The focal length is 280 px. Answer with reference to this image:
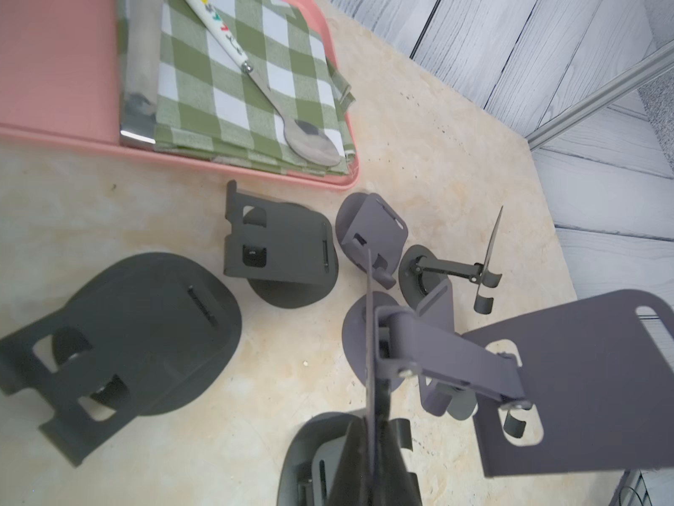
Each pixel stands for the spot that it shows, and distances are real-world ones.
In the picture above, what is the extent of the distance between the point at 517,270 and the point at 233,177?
46.0 centimetres

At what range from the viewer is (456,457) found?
0.852ft

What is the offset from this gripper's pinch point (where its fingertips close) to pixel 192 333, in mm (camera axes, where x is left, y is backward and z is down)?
(88, -71, -13)

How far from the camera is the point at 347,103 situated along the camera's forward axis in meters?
0.301

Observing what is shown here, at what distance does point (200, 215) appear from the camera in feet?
0.665

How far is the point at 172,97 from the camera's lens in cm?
19.7

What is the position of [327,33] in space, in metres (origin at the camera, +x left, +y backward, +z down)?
(0.009, -0.328, -0.226)

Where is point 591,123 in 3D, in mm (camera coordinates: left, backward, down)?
(-590, -619, -281)

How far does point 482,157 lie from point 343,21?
317 millimetres

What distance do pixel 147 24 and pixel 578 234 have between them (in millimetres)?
807

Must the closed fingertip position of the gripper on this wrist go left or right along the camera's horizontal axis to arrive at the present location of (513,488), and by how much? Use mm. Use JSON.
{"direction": "right", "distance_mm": 191}

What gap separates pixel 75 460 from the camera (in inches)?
4.90

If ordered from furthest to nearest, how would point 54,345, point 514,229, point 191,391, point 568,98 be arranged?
point 568,98
point 514,229
point 191,391
point 54,345

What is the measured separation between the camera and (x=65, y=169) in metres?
0.172

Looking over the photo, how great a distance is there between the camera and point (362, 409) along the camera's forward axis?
0.728 feet

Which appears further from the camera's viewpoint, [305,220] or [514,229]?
[514,229]

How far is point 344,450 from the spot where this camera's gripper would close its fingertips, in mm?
20

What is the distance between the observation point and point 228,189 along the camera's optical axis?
0.656 feet

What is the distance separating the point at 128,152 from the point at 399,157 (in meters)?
0.278

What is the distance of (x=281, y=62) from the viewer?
27.1 cm

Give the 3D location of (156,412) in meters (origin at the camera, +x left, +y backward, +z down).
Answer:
(0.096, -0.157, 0.080)

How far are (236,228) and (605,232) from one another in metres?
0.763

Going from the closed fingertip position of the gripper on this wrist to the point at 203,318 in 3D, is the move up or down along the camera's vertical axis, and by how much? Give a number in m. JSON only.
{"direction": "up", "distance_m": 0.019}

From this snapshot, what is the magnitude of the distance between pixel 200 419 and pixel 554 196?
0.822 metres

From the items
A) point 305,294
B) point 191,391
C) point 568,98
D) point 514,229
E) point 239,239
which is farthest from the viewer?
point 568,98

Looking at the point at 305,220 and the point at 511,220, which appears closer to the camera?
the point at 305,220

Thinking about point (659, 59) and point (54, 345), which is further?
point (659, 59)
